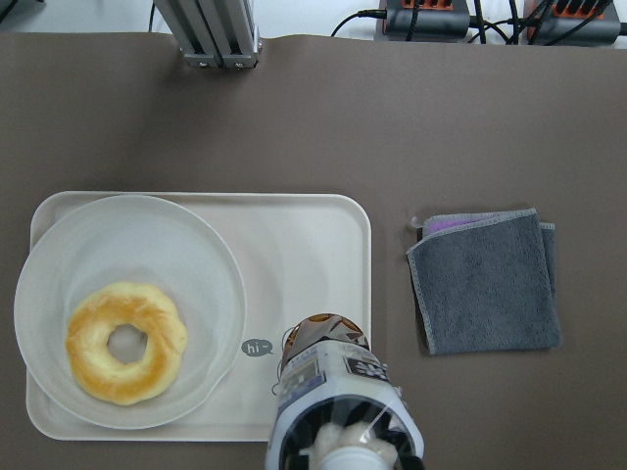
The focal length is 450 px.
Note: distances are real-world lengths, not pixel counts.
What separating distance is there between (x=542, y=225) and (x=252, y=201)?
0.27 metres

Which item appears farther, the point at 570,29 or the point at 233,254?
the point at 570,29

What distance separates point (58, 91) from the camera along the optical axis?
0.42 m

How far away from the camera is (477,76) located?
434mm

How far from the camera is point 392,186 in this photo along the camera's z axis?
0.43m

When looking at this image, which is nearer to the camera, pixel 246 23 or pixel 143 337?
pixel 246 23

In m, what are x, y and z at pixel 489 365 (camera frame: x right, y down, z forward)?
(0.163, 0.124, 0.424)

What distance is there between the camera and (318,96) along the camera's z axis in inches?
16.90

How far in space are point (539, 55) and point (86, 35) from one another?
0.43m

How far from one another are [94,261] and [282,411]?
291mm

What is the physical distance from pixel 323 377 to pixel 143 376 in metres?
0.24

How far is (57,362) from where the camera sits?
40.4cm

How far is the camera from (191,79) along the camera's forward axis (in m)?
0.43

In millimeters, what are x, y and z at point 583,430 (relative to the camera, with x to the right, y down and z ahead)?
(252, 185, 423)

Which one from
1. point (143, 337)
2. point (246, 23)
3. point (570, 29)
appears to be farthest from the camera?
point (570, 29)

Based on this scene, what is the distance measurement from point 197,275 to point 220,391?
10.8cm

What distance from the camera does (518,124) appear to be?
433mm

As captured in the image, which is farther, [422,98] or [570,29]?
[570,29]

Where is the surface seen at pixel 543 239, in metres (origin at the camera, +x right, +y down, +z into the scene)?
(0.213, 0.005, 0.423)

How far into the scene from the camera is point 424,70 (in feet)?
1.42

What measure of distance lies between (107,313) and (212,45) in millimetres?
247

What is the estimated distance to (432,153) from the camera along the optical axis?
430mm

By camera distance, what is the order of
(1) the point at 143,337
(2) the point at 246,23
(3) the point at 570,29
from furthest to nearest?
(3) the point at 570,29
(1) the point at 143,337
(2) the point at 246,23
